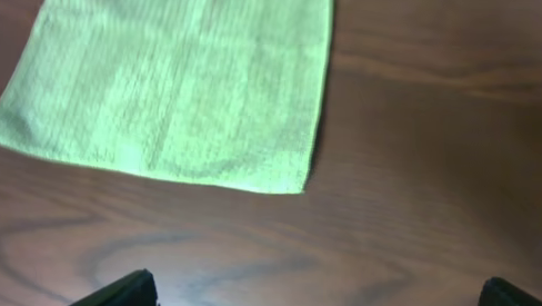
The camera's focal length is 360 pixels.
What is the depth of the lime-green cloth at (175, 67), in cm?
36.4
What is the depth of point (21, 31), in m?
0.37
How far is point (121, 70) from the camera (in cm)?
34.9
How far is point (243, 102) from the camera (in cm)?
33.9
